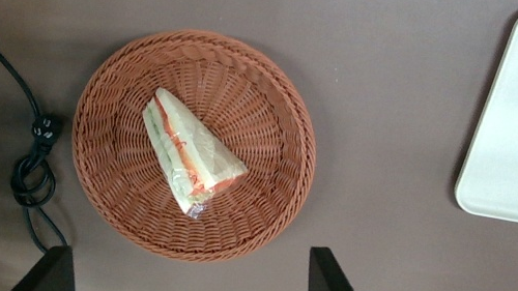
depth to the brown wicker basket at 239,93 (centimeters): 49.5
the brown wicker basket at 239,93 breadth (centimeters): 28.9
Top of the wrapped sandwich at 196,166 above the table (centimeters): 13.1
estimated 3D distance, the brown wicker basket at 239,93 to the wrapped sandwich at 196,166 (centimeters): 12.0
